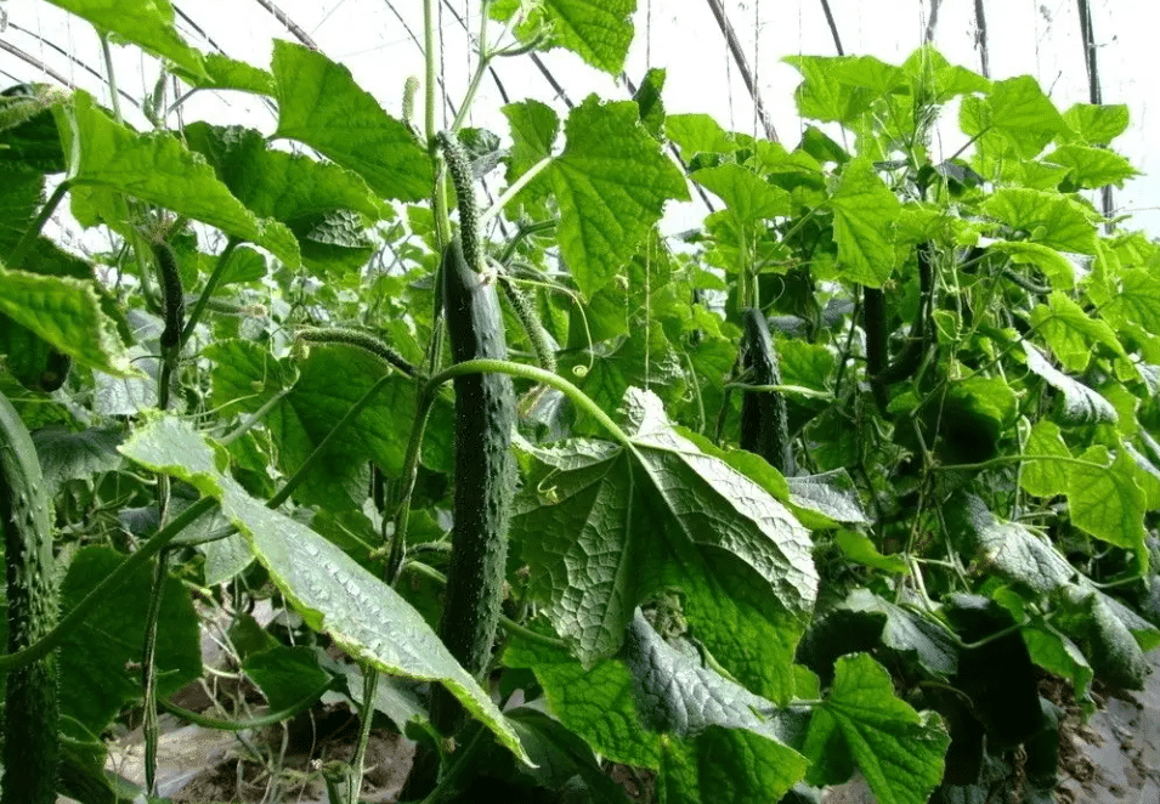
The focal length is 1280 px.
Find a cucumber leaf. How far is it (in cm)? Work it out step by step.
Pixel: (318, 575)
Edge pixels: (140, 429), (526, 757)
Apparent size = √((526 - 140)² + (757 - 429)²) = 507 px
True size ≈ 21.1 cm
Distance from the camera = focal length × true size / apparent size = 1280 × 21.1 / 507 = 53.3 cm
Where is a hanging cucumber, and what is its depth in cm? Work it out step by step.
Pixel: (475, 474)
Edge pixels: (453, 729), (457, 241)
Apparent size = √((457 - 453)² + (729 - 241)²) = 488 px
True size ≈ 28.6 cm
Distance from the camera = focal length × true size / apparent size = 1280 × 28.6 / 488 = 75.0 cm
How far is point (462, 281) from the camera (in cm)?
75.7
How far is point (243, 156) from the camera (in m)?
0.88
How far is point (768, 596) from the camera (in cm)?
74.1
